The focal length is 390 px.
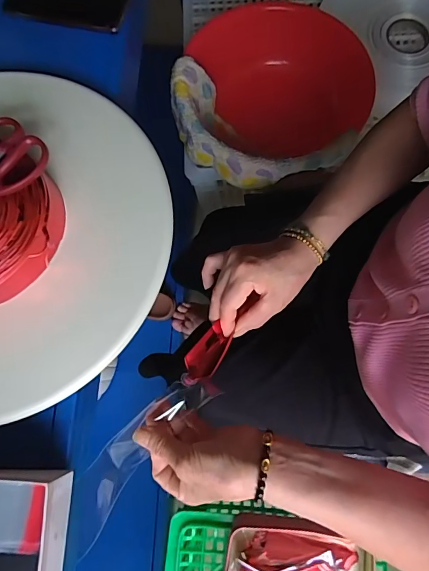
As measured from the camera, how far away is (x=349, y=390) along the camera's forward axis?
471 mm

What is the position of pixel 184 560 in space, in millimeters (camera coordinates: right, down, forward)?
(-38, 411, 600)

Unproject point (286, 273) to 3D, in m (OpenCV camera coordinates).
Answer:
(0.072, -0.012, 0.357)

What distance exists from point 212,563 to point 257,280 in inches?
19.31

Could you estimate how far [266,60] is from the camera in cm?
70.6

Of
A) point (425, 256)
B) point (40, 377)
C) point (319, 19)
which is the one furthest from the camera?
point (319, 19)

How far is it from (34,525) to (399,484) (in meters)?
0.342

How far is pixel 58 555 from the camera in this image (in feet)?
1.234

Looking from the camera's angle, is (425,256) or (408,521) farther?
(408,521)

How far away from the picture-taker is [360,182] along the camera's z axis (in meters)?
0.364

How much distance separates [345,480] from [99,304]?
296 millimetres

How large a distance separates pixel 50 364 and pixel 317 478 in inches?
11.24

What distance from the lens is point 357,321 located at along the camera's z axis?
375 mm

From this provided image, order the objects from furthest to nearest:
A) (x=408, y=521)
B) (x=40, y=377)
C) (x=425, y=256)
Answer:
(x=40, y=377), (x=408, y=521), (x=425, y=256)

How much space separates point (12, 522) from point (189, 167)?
1.869ft

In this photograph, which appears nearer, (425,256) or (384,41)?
(425,256)

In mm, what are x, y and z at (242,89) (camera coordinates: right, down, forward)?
(61, -368, 711)

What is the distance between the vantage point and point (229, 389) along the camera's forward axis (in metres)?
0.492

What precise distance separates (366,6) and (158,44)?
62.5 centimetres

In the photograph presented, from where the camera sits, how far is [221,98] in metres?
0.708

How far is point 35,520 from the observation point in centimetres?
40.0

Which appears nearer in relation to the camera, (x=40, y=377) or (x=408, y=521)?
(x=408, y=521)

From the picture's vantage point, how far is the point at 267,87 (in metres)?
0.717
